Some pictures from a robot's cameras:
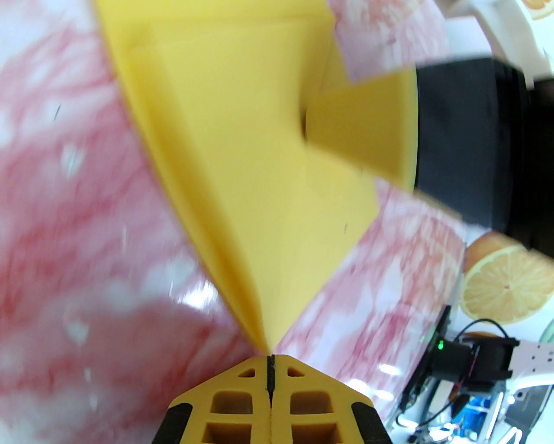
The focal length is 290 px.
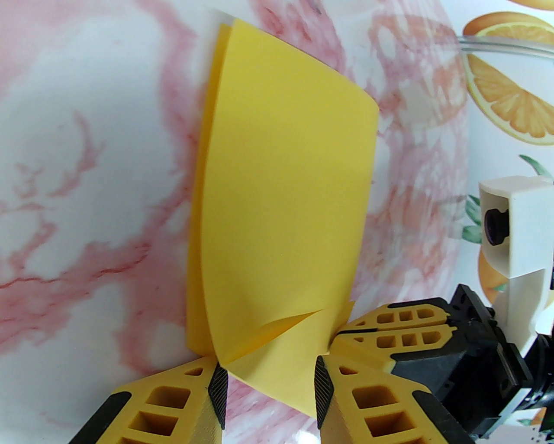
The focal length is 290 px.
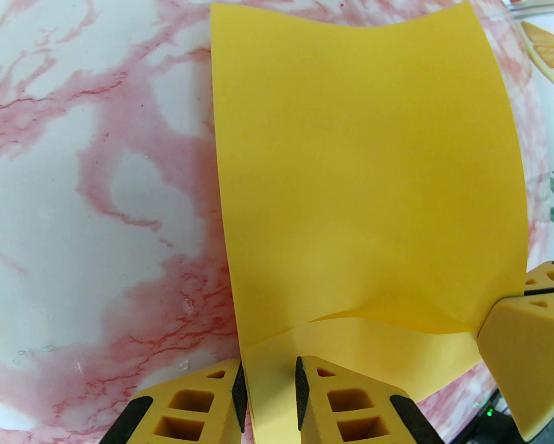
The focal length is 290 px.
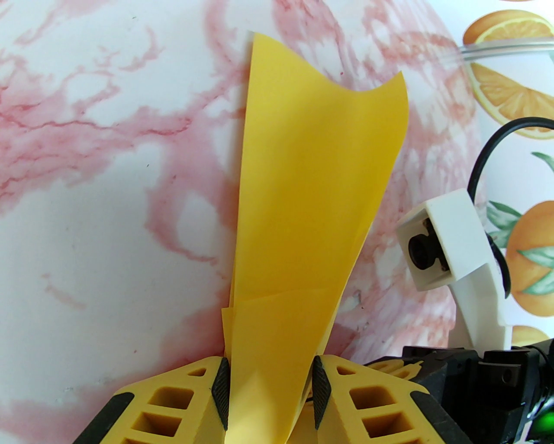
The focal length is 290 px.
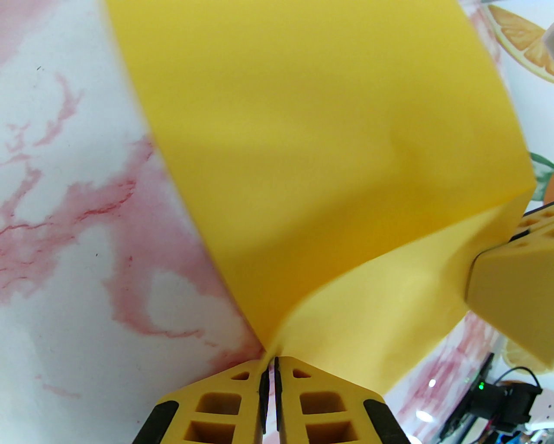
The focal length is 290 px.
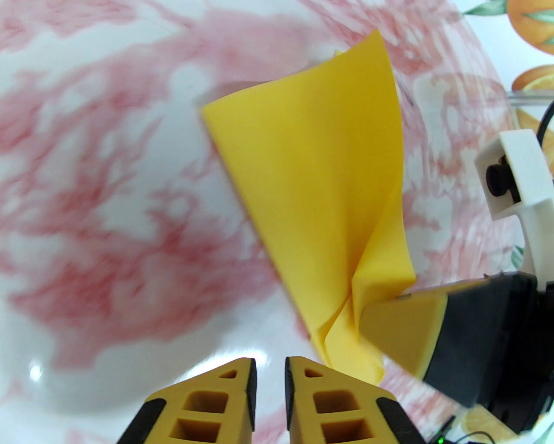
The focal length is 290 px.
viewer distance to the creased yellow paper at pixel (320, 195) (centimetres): 12
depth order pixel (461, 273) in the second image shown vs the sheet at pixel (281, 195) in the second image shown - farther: pixel (461, 273) in the second image shown
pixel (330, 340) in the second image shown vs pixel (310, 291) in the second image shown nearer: pixel (310, 291) in the second image shown
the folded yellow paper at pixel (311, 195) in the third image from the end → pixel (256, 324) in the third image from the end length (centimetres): 5
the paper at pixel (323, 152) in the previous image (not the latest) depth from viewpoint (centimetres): 8
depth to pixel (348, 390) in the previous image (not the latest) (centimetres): 7
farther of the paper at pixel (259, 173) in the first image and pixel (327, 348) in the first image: pixel (327, 348) in the first image
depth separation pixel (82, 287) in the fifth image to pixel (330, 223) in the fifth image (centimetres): 2
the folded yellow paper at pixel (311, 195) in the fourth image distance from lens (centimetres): 11
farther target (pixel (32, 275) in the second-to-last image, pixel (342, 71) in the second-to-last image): pixel (342, 71) in the second-to-last image
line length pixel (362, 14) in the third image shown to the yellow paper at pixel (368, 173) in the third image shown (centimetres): 8
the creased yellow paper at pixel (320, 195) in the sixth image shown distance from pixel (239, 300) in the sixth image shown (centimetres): 5
